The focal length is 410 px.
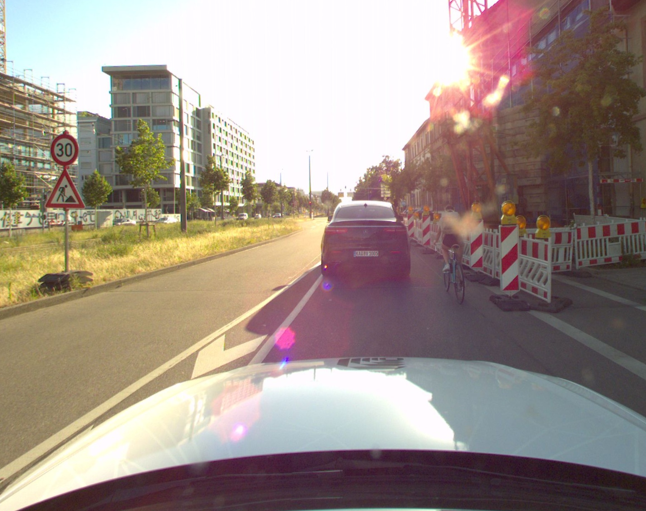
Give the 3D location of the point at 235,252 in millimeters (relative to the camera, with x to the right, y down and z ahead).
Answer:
(-2979, -174, 14868)

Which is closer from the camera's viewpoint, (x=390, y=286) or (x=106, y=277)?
(x=390, y=286)

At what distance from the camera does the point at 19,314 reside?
6.74 metres

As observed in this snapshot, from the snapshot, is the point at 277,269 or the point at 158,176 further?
the point at 158,176

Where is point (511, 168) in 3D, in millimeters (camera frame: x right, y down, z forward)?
(7278, -3268, 14645)

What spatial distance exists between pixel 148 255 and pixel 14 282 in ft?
13.0

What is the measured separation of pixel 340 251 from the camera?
8475 millimetres

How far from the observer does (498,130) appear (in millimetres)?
14790

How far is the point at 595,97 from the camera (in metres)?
9.90

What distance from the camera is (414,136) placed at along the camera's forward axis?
56.8 metres

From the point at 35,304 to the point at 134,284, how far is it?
223 centimetres

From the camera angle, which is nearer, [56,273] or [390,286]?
[390,286]

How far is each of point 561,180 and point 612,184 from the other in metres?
1.77

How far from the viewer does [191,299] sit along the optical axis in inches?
293

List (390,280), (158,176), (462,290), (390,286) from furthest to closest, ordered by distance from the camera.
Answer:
(158,176) → (390,280) → (390,286) → (462,290)

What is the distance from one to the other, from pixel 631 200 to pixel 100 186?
42938 mm

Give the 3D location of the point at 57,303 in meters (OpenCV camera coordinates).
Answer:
(-4.44, 0.75, 7.58)

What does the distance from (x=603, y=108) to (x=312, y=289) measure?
27.2 ft

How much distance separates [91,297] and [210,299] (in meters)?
2.29

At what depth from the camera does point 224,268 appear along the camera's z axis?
1114cm

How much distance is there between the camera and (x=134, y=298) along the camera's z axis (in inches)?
309

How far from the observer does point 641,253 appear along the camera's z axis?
8840 mm

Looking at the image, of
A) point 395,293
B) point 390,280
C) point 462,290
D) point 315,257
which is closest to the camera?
point 462,290
